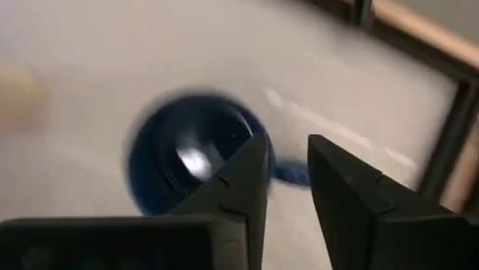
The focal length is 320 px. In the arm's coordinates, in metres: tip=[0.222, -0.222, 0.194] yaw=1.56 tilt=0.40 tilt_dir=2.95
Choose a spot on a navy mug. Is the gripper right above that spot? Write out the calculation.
Navy mug: pixel (193, 153)
Where the gripper would land: (260, 119)
Error right in the image ≈ -0.058 m
Error up in the image ≈ -0.025 m
Image right, in the arm's axes = (cos(yaw), sin(yaw)) = (cos(1.56), sin(1.56)) = (0.011, 1.000)
Image up, in the arm's axes = (-sin(yaw), cos(yaw)) = (-1.000, 0.011)
Move = error right * image right + error up * image up = -0.058 * (0.011, 1.000) + (-0.025) * (-1.000, 0.011) = (0.024, -0.058) m
Target = tip + move = (0.222, -0.222) + (0.024, -0.058) = (0.246, -0.280) m
Length of the move = sqrt(0.024^2 + (-0.058)^2) = 0.063 m
Lined up (within 0.02 m)? 0.063 >= 0.02, so no
